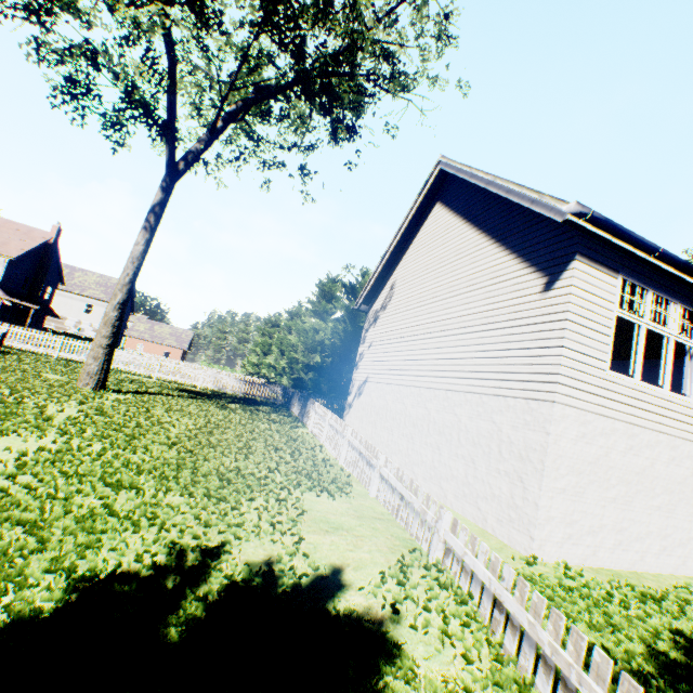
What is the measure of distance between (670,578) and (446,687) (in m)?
6.51

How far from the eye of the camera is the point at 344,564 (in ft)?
14.0

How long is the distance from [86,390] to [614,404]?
14529 mm

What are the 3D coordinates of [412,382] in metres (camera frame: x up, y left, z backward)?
(-1.12, -2.02, -10.70)

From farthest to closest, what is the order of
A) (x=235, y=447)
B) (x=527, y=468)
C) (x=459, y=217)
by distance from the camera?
(x=459, y=217)
(x=235, y=447)
(x=527, y=468)

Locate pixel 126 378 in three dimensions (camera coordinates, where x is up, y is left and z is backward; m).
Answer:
(-1.64, 11.32, -17.80)

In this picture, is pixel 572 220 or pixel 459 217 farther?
pixel 459 217

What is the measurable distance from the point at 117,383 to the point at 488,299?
1532cm

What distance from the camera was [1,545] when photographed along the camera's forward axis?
10.5 ft

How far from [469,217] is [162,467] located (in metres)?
9.87

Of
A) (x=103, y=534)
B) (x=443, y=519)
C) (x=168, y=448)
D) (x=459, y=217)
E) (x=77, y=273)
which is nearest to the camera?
(x=103, y=534)

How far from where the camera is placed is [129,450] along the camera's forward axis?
243 inches

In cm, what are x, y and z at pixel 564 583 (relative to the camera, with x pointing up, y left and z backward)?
(-342, -315, -501)

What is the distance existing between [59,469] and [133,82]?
13204 millimetres

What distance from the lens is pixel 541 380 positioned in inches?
252

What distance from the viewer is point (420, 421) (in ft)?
31.9

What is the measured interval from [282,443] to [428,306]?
6.14 metres

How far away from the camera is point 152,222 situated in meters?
12.9

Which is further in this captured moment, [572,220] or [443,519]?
[572,220]

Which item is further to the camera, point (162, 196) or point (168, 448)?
point (162, 196)

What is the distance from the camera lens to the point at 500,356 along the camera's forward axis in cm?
753

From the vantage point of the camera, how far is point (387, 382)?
484 inches

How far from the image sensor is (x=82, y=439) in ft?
20.7
